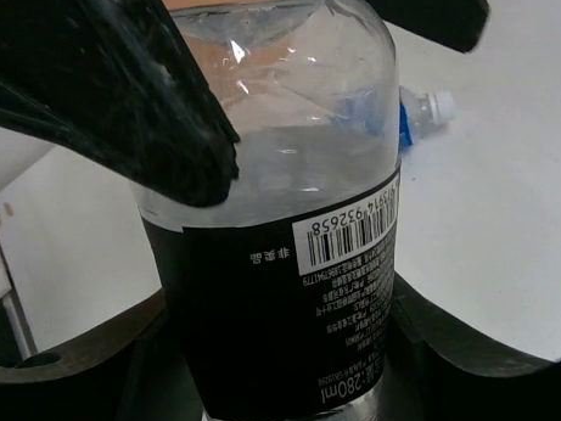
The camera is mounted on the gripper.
Q1. Order pixel (325, 55) and pixel (437, 281) by distance to the camera: which is closest?
A1. That's pixel (325, 55).

Q2. From where this photo was taken, how far away is pixel (418, 0)? A rough figure will do.
A2. Close to 13 centimeters.

Q3. Distance from camera: which is greater, pixel (420, 214) or pixel (214, 101)?
A3. Pixel (420, 214) is more distant.

Q4. From where the camera stands, is pixel (100, 40) or pixel (368, 146) closer?
A4. Looks like pixel (100, 40).

Q5. Could you tell me how far apart pixel (100, 40) and pixel (418, 0) really are? A rough figure will do.
A5. Somewhere around 10 centimeters.

